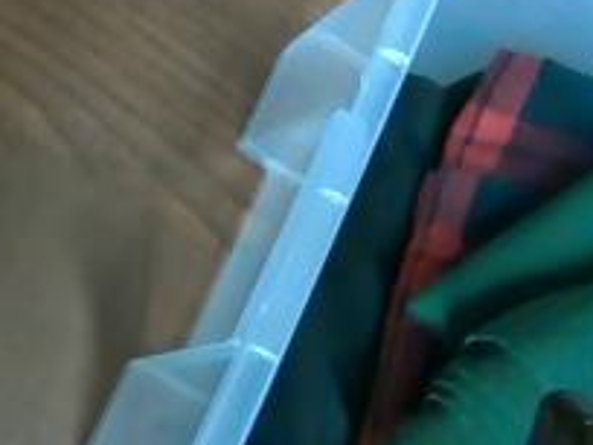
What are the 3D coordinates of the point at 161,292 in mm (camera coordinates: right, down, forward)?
(-58, 30, 405)

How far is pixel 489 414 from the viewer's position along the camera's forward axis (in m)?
0.325

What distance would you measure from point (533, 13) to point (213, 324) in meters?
0.178

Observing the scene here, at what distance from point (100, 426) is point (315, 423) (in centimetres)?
8.6

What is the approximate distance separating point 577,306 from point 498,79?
11.1cm

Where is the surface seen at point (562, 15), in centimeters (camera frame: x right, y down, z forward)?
(10.0, -8.1, 39.7)

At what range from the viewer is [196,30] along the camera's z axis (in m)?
0.426

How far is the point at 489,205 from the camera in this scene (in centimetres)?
40.0

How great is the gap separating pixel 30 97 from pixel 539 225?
0.658ft

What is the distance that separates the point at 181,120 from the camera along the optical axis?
418 millimetres

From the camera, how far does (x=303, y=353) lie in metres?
0.381

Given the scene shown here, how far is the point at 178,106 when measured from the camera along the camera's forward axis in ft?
1.371

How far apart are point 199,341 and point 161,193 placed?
0.064m

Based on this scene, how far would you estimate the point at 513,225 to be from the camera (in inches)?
15.25

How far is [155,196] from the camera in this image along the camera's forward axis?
0.408 metres

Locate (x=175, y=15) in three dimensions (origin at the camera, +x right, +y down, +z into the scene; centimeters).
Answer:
(-5.4, -9.3, 42.2)

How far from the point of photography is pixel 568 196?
0.382 meters

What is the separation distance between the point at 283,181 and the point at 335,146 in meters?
0.104
